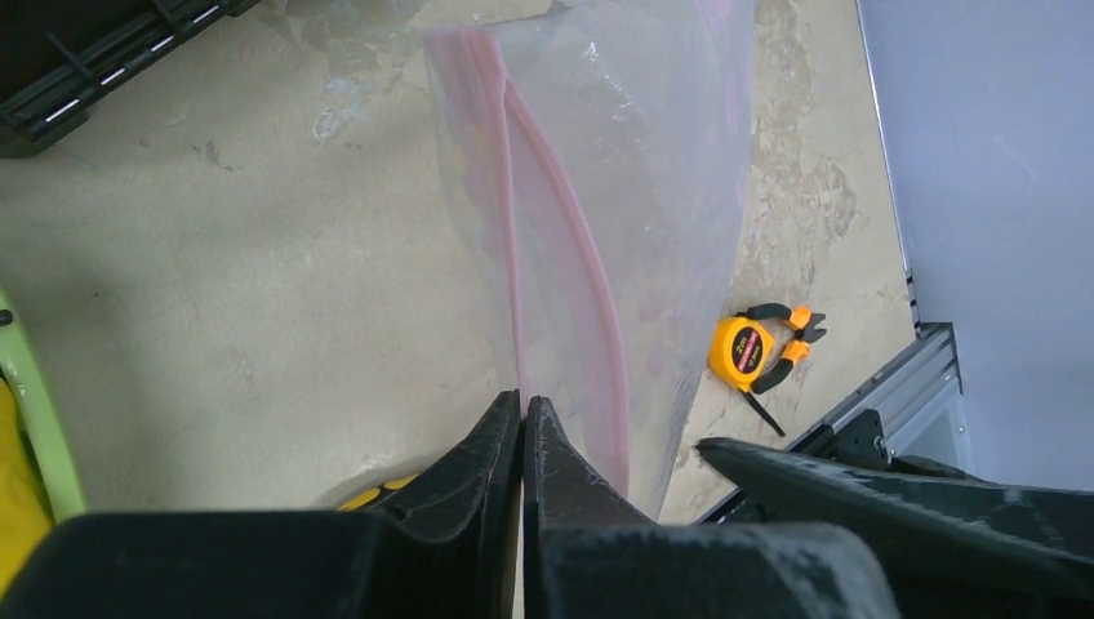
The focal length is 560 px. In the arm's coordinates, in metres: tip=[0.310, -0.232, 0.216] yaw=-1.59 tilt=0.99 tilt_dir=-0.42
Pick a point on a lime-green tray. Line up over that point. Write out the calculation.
Lime-green tray: pixel (21, 370)
Spot straight below the gripper: (361, 363)
Gap right in the picture ≈ -0.129 m
Gap up in the picture ≈ 0.005 m
Picture right, in the arm's axes = (cos(yaw), sin(yaw)) = (cos(-1.59), sin(-1.59)) = (-0.019, -1.000)
Picture up, in the arm's axes = (-sin(yaw), cos(yaw)) = (1.000, -0.019)
Move = gap right × picture right + gap up × picture up = -0.129 × (-0.019, -1.000) + 0.005 × (1.000, -0.019) = (0.007, 0.129) m
Target = tip + move = (0.310, -0.232) + (0.007, 0.129) = (0.317, -0.103) m
Length of the move = √(0.007² + 0.129²) = 0.129 m
Lined up before moving (within 0.02 m)? 0.129 ≥ 0.02, so no
